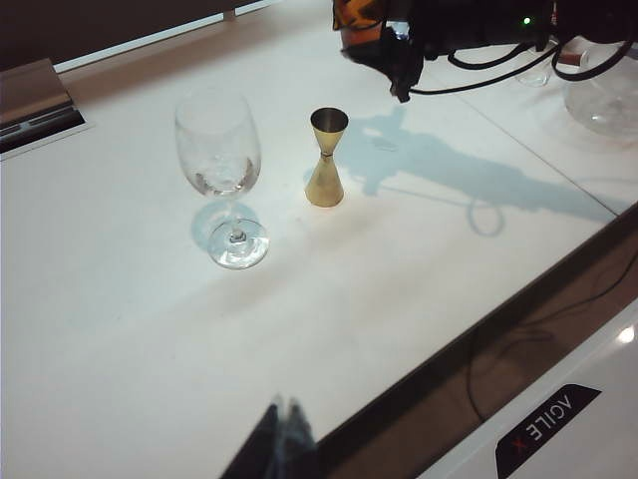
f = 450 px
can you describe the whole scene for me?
it's a tilted view of a white tabletop with an upright stemmed glass next to a gold jigger. a black robot arm with loose cables comes in at the top right and casts a shadow on the table, with some clear glassware behind it. at the bottom right there's a white surface with a black agilex label, and a blurry dark gripper tip pokes in at the bottom.
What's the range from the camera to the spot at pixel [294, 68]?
It's about 0.774 metres away.
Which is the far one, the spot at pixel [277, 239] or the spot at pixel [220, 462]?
The more distant is the spot at pixel [277, 239].
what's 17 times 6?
17 times 6 is 102.
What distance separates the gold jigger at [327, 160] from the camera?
Roughly 0.562 metres.
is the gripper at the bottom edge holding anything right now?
no, it doesn't seem to be holding anything.
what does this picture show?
a white table with a clear stemmed glass and a gold hourglass-shaped jigger on it, with a dark robot arm reaching in from the top right.
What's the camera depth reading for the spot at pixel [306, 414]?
0.448 metres or so.
